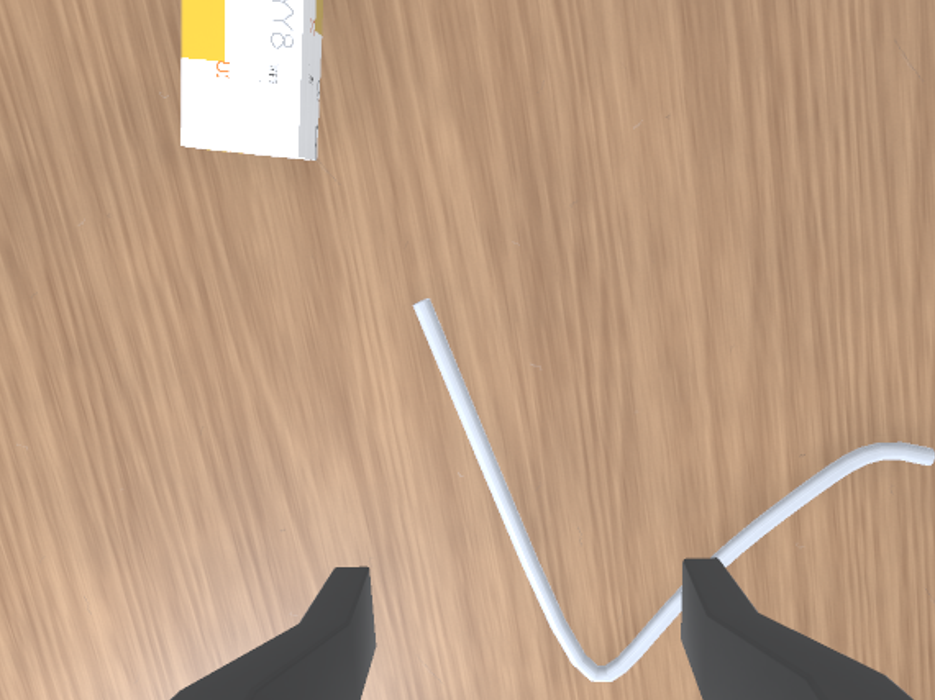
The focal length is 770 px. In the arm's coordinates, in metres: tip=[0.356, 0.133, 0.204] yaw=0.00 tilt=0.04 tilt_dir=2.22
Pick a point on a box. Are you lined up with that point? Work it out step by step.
Box: at (251, 64)
Where the gripper would land: (529, 433)
Error right in the image ≈ -0.080 m
Error up in the image ≈ 0.124 m
Image right, in the arm's axes = (cos(yaw), sin(yaw)) = (cos(0.00), sin(0.00)) = (1.000, 0.000)
Image up, in the arm's axes = (-sin(yaw), cos(yaw)) = (0.000, 1.000)
Move = error right * image right + error up * image up = -0.080 * (1.000, 0.000) + 0.124 * (0.000, 1.000) = (-0.080, 0.124) m
Target = tip + move = (0.356, 0.133) + (-0.080, 0.124) = (0.276, 0.257) m
Distance to move = sqrt((-0.080)^2 + 0.124^2) = 0.148 m
Lined up (within 0.02 m)? 0.148 >= 0.02, so no
